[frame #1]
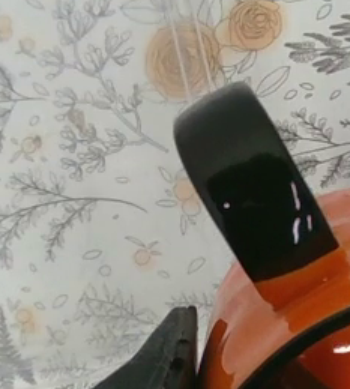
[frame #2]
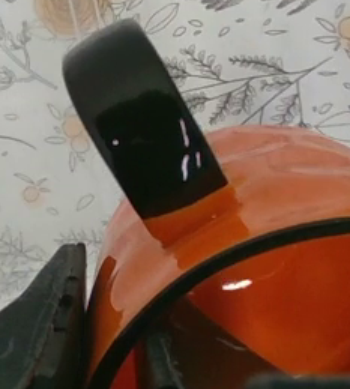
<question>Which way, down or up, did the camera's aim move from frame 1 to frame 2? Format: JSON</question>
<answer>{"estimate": "down"}</answer>
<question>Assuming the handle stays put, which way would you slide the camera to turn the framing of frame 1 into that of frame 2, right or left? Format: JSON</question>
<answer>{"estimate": "right"}</answer>
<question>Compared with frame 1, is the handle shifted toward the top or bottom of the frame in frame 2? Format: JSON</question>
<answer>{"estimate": "top"}</answer>
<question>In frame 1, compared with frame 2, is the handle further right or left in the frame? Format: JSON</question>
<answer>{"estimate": "right"}</answer>
